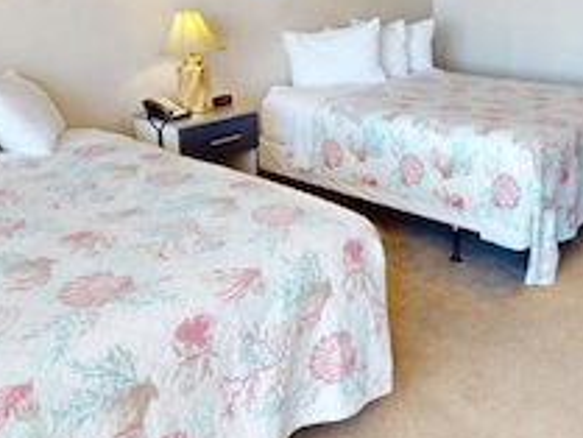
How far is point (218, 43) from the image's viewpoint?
11.4ft

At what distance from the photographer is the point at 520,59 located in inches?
183

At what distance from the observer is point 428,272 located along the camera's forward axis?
308cm

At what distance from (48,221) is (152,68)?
5.47 feet

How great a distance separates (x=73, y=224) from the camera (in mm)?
2093

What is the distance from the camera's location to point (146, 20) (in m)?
3.49

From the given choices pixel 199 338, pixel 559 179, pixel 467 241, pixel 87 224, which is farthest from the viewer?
pixel 467 241

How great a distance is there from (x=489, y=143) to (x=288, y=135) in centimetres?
132

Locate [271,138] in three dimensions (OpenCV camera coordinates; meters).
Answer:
(-0.08, -0.50, 3.95)

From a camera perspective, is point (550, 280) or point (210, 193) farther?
point (550, 280)

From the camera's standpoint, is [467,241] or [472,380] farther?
[467,241]

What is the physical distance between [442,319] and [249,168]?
1.56m

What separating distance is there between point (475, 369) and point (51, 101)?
2189 mm

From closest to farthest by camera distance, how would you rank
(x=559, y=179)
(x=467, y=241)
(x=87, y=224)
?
1. (x=87, y=224)
2. (x=559, y=179)
3. (x=467, y=241)

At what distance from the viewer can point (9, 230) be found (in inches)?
82.1

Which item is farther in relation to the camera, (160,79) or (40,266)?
(160,79)

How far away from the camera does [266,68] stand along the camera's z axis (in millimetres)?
4097

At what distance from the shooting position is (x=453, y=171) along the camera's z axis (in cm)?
303

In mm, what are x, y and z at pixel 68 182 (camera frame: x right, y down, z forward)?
(-763, -147, 2484)

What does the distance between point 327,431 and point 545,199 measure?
1372 mm

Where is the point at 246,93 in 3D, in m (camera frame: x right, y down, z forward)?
(-0.24, -0.79, 4.06)

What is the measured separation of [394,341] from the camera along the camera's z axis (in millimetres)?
2582

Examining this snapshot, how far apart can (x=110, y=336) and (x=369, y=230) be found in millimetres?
840
